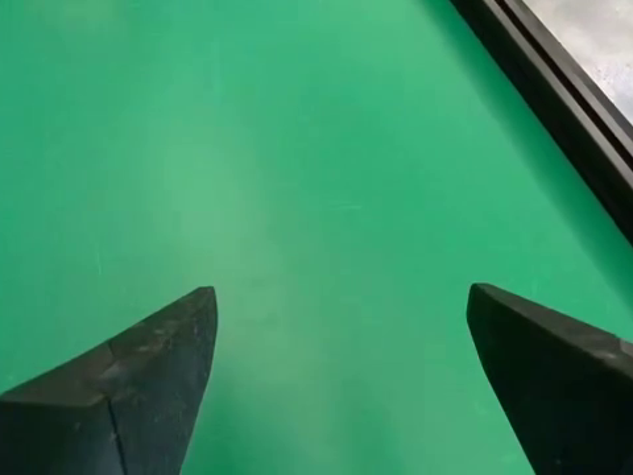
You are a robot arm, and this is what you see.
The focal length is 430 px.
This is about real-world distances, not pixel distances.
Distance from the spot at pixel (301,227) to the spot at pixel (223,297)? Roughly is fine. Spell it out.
five centimetres

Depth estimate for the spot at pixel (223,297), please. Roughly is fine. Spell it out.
seventeen centimetres

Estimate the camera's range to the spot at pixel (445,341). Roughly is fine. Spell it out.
eighteen centimetres

